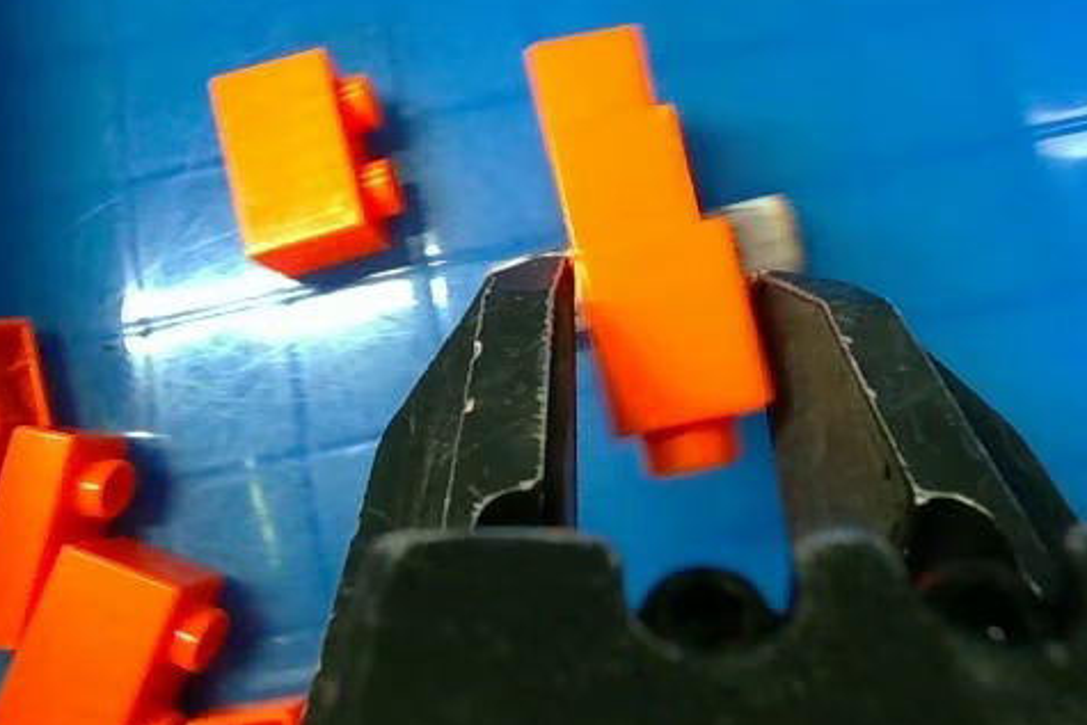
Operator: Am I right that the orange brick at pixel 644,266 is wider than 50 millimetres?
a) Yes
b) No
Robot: b) No
